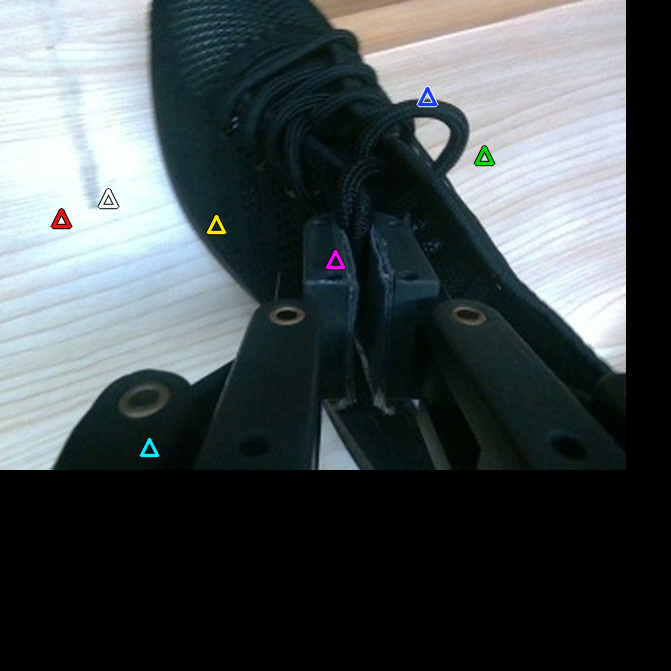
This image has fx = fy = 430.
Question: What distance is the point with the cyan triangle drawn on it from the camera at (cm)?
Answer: 5.1

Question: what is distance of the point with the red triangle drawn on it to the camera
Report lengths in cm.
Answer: 20.2

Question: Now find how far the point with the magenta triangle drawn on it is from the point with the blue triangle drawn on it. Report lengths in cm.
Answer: 17.9

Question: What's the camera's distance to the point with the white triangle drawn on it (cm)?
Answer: 20.6

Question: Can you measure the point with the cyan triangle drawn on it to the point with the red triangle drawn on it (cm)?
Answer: 18.3

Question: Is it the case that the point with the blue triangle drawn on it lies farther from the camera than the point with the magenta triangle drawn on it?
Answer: yes

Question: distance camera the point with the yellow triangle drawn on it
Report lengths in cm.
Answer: 18.2

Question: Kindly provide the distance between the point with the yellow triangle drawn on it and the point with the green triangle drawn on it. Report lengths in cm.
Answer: 14.7

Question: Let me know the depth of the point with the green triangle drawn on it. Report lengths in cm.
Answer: 22.9

